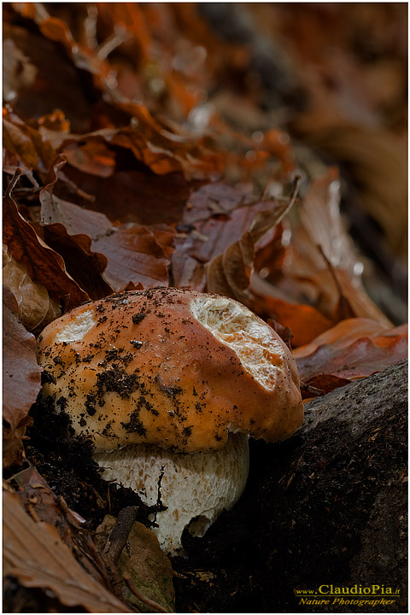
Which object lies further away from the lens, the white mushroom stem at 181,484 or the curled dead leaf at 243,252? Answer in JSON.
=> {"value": "curled dead leaf"}
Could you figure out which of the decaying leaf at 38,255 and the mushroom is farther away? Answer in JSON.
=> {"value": "decaying leaf"}
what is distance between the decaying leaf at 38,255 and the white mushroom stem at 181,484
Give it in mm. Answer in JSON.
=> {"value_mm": 96}
